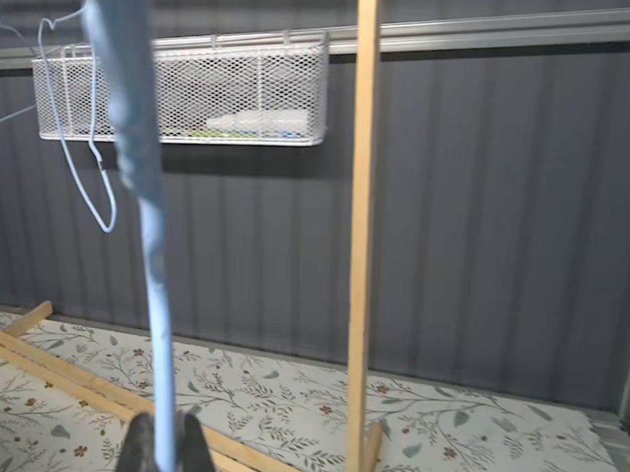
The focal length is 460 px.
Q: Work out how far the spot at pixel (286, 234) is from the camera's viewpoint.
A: About 73.6 centimetres
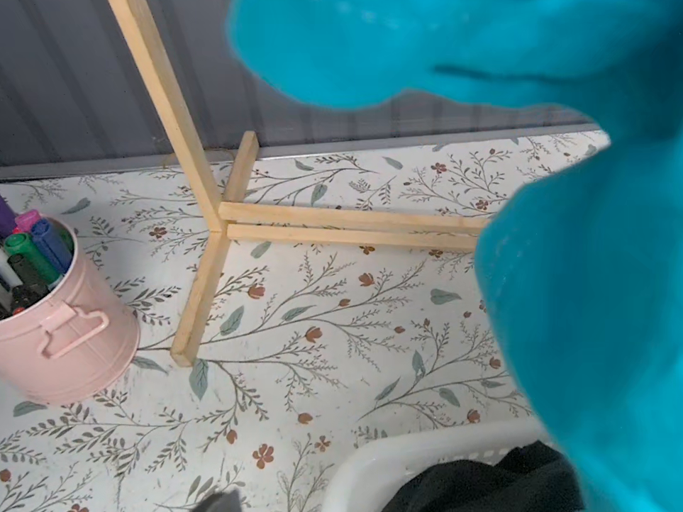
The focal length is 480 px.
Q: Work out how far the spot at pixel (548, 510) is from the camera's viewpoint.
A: About 23.7 centimetres
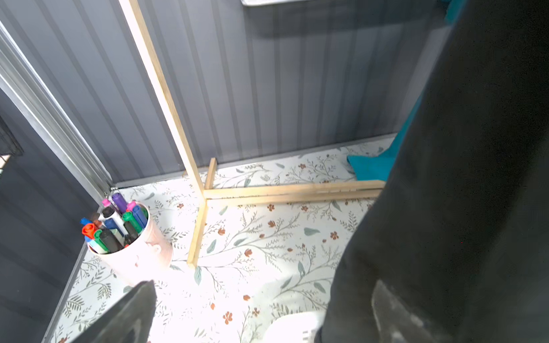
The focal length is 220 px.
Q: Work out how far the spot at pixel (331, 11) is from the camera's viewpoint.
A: About 43.8 centimetres
